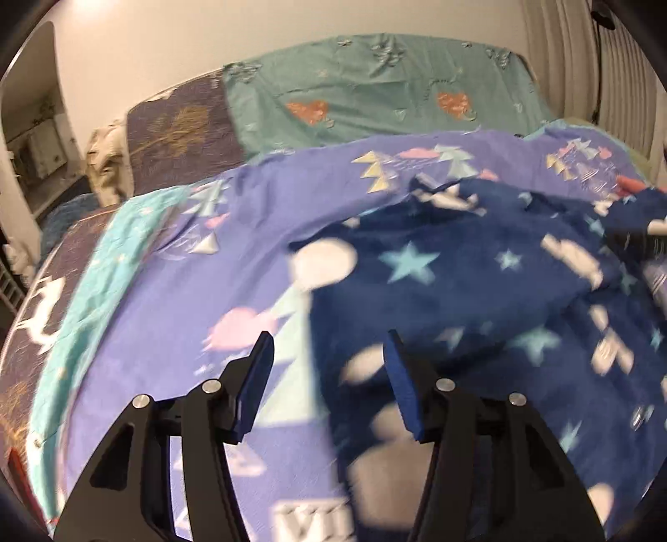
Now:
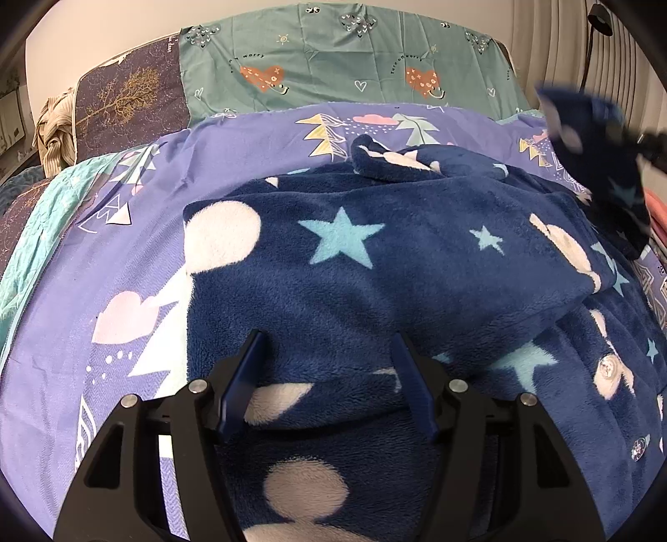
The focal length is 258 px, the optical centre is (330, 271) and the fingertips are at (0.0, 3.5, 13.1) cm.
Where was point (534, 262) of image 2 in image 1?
[544, 272]
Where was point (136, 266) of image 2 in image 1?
[245, 286]
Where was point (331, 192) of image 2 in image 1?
[400, 231]
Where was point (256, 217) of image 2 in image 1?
[348, 251]
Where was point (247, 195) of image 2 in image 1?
[339, 235]
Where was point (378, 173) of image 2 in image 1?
[431, 213]
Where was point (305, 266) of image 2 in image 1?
[385, 284]
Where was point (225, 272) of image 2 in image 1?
[330, 290]
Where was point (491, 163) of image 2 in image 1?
[517, 193]
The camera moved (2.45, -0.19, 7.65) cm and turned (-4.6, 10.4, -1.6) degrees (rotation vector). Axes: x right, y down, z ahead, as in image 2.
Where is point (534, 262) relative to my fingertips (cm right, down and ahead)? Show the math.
In image 1: (544, 272)
Lens distortion: too large to triangulate
Estimated depth ~ 13.3 cm
Right of the camera ~ 13.7 cm
Down from the camera ~ -0.6 cm
From the fingertips = (right, down, depth) - fingertips = (13.7, -0.6, 13.3) - (0.0, 3.5, 13.1) = (13.7, -4.1, 0.2) cm
Between the fingers? no
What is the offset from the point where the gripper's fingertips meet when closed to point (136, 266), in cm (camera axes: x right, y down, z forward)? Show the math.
In image 1: (245, 286)
Lens distortion: too large to triangulate
Estimated depth ~ 17.9 cm
Right of the camera ~ -17.1 cm
Down from the camera ~ -0.5 cm
From the fingertips = (right, down, depth) - fingertips = (-17.1, -0.5, 17.9) - (0.0, 3.5, 13.1) = (-17.1, -4.0, 4.8) cm
Between the fingers? no
